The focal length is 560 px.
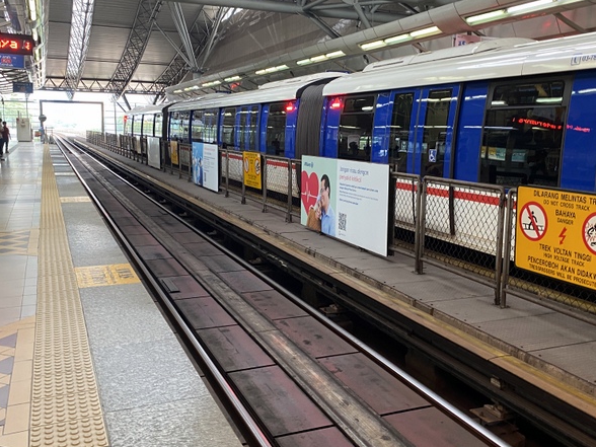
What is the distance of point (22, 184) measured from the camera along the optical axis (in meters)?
16.7

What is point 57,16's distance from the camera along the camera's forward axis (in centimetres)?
3574

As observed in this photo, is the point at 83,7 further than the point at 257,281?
Yes

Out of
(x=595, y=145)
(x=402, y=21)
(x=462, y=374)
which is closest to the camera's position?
(x=462, y=374)

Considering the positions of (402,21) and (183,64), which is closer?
(402,21)

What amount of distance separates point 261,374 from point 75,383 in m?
1.48

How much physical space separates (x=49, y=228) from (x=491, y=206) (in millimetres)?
7283

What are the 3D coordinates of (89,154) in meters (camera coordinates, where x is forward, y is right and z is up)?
(38.92, -14.15, 4.71)

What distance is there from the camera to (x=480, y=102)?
6671 mm

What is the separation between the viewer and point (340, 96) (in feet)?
33.3

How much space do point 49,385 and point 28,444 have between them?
2.38 feet

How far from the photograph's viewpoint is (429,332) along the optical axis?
4.83 m

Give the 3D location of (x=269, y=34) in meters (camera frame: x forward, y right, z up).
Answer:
(28.79, -1.47, 9.69)

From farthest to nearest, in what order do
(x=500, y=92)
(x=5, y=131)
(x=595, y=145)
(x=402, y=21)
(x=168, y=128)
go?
(x=5, y=131), (x=168, y=128), (x=402, y=21), (x=500, y=92), (x=595, y=145)

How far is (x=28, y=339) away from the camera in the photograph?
15.4 ft

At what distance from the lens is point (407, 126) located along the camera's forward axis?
809 cm

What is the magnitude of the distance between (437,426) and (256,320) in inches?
102

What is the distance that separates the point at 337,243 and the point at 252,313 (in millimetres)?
2176

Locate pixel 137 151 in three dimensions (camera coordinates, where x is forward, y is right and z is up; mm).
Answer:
(28497, -8021, 3614)

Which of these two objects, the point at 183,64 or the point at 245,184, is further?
the point at 183,64

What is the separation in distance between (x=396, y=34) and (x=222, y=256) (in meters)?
6.44

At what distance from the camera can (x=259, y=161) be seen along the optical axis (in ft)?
38.8

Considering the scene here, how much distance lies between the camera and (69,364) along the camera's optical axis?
4190 mm
